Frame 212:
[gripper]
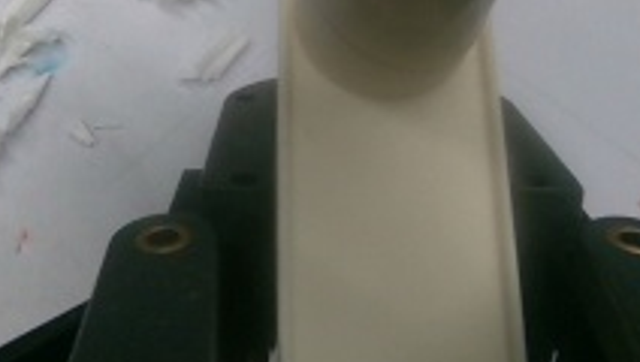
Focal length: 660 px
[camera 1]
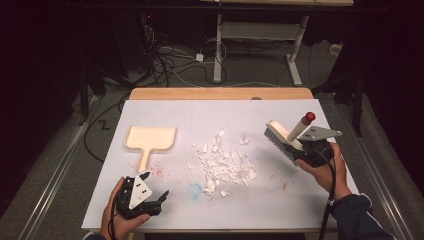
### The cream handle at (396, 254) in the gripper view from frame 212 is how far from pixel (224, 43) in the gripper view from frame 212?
6.6 inches.

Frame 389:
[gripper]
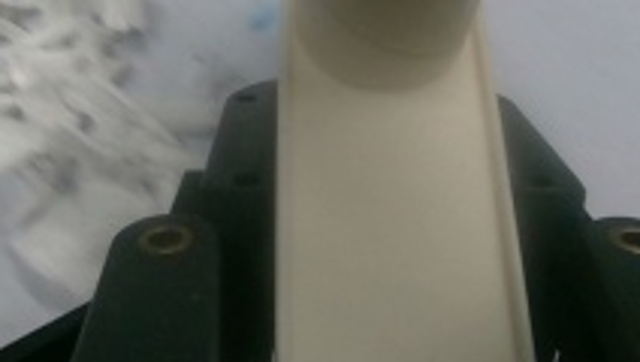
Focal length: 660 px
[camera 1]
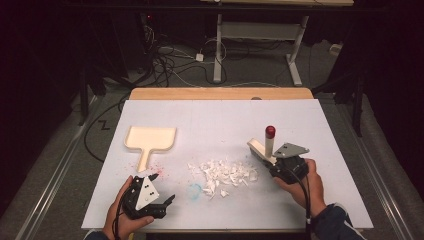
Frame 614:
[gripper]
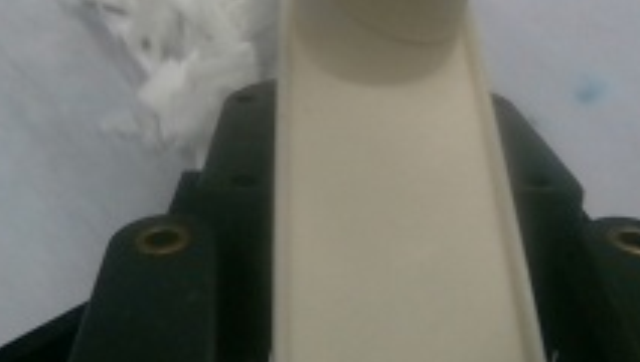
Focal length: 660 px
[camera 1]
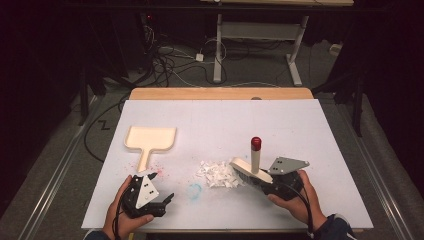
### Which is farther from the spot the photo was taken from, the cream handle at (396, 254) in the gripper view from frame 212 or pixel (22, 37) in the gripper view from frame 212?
Pixel (22, 37) in the gripper view from frame 212.

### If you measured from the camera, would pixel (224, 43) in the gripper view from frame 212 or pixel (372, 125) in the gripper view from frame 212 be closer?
Pixel (372, 125) in the gripper view from frame 212.

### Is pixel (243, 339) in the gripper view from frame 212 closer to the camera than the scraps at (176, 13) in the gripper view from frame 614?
Yep.

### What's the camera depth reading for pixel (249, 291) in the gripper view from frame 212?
3.1 inches.

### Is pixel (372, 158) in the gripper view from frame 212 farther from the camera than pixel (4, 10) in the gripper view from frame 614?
Nope.

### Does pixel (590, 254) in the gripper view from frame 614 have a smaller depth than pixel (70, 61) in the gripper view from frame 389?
Yep.

